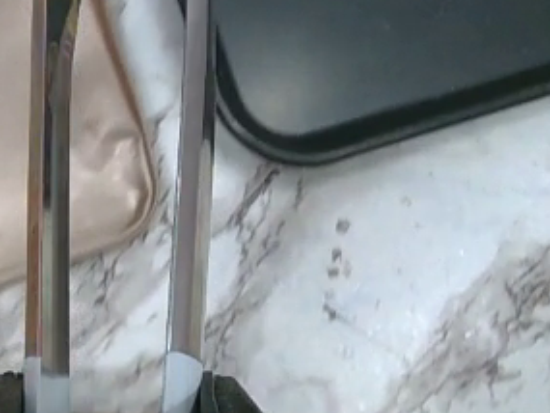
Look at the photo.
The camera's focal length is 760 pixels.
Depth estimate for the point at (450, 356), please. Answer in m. about 0.324 m
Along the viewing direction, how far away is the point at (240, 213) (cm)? about 31.3 cm
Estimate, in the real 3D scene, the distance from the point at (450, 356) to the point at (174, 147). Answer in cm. about 14.3 cm
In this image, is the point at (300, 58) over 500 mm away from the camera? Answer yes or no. no
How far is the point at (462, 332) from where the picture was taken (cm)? about 32.6 cm
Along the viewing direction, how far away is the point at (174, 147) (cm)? about 31.0 cm
